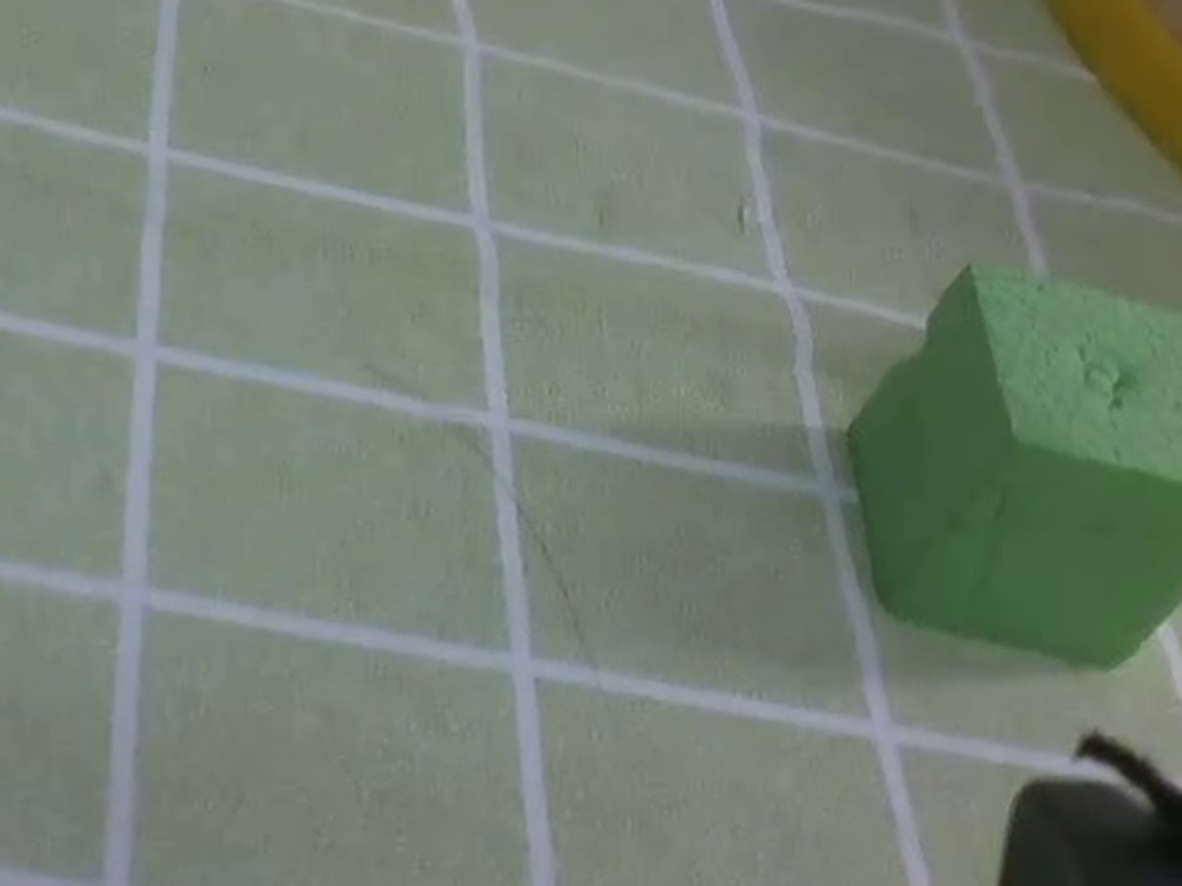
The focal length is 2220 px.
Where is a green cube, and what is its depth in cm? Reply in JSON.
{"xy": [1055, 500], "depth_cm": 27.1}
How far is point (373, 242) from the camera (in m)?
0.30
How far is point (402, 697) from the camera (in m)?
0.25
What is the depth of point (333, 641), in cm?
25.4
